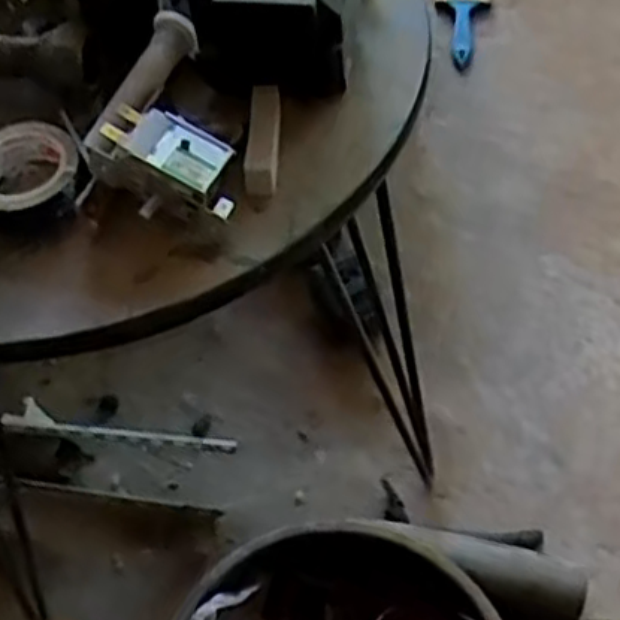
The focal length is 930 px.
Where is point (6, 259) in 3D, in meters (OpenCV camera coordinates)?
(-0.131, -0.022, 0.401)

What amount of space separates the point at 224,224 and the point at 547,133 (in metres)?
0.723

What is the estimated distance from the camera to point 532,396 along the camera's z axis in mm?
854

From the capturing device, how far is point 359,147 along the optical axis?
16.92 inches

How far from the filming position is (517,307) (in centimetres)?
91.2

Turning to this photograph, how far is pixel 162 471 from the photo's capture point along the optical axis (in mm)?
835

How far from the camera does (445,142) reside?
101.5 centimetres

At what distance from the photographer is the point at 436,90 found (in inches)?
41.12

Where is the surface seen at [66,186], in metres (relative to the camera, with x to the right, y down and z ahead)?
(-0.106, -0.054, 0.405)

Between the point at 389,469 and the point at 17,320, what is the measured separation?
1.600 feet

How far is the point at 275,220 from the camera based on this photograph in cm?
41.1

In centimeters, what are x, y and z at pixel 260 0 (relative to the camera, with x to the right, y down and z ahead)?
(-2.2, -13.6, 40.6)

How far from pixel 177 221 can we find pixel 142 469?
1.557 ft

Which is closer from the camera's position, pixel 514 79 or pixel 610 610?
pixel 610 610

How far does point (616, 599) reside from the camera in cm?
73.4

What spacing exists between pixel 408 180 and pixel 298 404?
27.8 cm

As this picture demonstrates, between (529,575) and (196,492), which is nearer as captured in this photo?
(529,575)

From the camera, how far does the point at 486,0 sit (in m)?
1.155

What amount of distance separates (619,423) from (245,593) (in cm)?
38.9

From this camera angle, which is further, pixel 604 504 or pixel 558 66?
pixel 558 66

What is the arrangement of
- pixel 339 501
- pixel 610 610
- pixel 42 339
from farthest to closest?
pixel 339 501 → pixel 610 610 → pixel 42 339

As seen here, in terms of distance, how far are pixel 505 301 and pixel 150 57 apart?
1.804ft

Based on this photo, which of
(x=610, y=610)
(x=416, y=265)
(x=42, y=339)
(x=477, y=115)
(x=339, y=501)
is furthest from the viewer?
(x=477, y=115)
